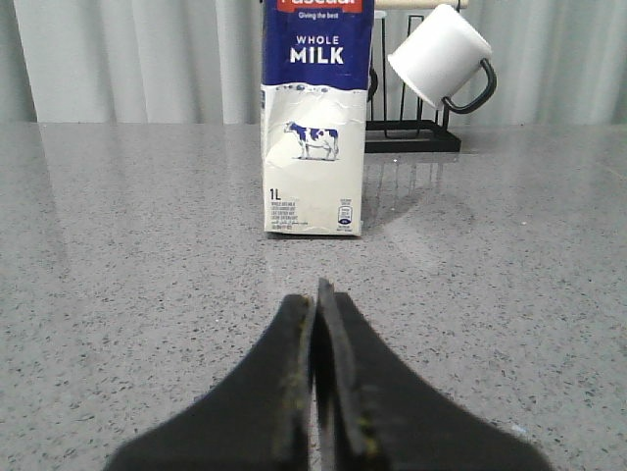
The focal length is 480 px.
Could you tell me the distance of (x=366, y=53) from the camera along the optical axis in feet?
1.041

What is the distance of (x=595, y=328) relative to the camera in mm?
263

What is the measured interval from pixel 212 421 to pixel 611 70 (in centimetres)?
85.0

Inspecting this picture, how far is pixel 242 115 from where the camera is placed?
0.753 meters

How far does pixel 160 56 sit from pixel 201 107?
0.307ft

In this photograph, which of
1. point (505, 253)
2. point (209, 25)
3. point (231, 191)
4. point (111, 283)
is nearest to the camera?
point (111, 283)

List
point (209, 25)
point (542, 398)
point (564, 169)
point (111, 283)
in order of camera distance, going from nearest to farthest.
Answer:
point (542, 398) < point (111, 283) < point (564, 169) < point (209, 25)

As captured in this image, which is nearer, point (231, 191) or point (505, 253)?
point (505, 253)

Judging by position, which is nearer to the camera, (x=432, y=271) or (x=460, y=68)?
(x=432, y=271)

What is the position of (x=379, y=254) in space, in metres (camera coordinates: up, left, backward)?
(-0.029, -0.047, -0.345)

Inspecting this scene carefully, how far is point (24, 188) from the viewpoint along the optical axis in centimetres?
48.0

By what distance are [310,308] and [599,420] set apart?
0.166 m

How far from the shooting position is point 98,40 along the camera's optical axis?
2.338 ft

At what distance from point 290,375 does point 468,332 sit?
205 mm

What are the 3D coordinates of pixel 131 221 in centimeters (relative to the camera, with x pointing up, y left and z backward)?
(-0.6, 15.3, -40.4)

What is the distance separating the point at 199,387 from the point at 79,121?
0.656 m

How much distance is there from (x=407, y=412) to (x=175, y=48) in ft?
2.421

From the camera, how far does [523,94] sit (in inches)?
29.39

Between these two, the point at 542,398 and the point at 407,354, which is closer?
the point at 542,398

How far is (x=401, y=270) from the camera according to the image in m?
0.324

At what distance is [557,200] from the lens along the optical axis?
17.38 inches

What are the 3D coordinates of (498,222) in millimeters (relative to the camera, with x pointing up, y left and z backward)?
(-7, -151, -397)

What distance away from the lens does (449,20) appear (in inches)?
20.30
